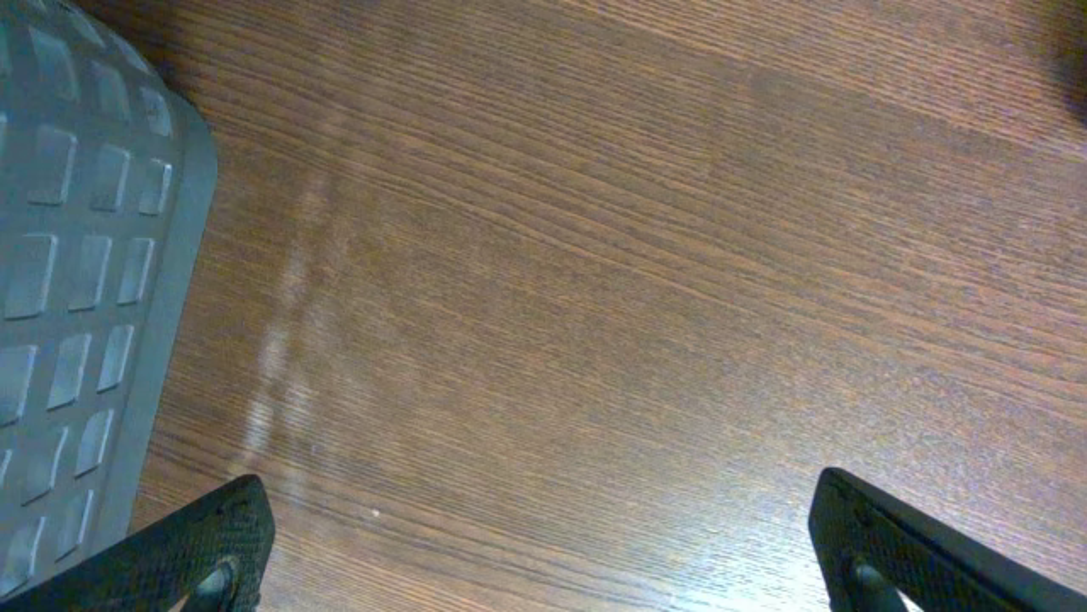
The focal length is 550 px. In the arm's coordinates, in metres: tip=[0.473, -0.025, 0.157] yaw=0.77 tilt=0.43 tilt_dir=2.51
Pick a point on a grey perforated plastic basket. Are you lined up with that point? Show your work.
Grey perforated plastic basket: pixel (107, 152)
Spot straight below the gripper: (568, 367)
Offset right in the picture ~ -0.154 m
Offset up in the picture ~ 0.081 m
Picture right, in the arm's axes = (cos(yaw), sin(yaw)) = (cos(0.77), sin(0.77)) = (0.718, 0.696)
Picture up, in the arm's axes = (-sin(yaw), cos(yaw)) = (-0.696, 0.718)
Move = offset right * picture right + offset up * picture up = -0.154 * (0.718, 0.696) + 0.081 * (-0.696, 0.718) = (-0.167, -0.049) m
Goal = tip + move = (0.473, -0.025) + (-0.167, -0.049) = (0.306, -0.074) m
Length of the move = sqrt((-0.167)**2 + (-0.049)**2) = 0.174 m
Lined up (within 0.02 m)? 0.174 >= 0.02, so no
